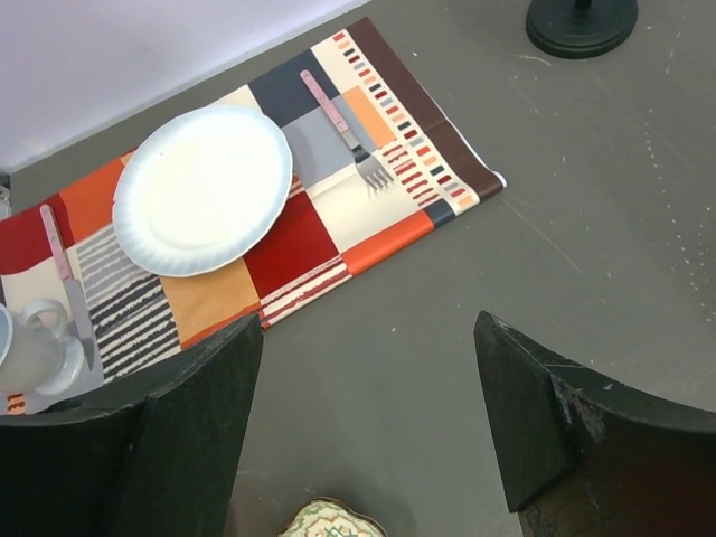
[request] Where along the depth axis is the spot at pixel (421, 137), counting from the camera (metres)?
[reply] Looks like 0.472 m.
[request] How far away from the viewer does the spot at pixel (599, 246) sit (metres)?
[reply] Depth: 0.391 m.
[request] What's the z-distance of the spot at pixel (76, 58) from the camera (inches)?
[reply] Somewhere near 20.7 in.
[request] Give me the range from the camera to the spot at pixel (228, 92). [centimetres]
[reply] The depth is 56.3 cm.
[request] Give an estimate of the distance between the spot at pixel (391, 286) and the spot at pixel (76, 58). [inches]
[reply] I'd say 18.8 in.
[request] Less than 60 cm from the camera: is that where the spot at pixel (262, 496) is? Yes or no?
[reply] Yes
